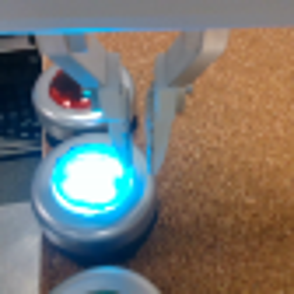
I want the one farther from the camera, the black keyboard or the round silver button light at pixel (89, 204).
black keyboard
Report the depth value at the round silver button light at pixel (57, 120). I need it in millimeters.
235
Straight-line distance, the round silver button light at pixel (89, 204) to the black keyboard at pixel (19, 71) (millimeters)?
1825
